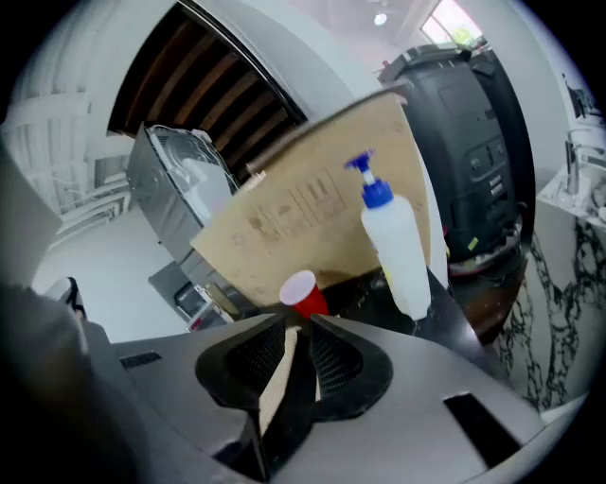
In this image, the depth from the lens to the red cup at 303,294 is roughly 218 mm.
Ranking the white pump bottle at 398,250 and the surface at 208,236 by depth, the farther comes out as the surface at 208,236.
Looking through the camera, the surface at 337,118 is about 142 mm away.
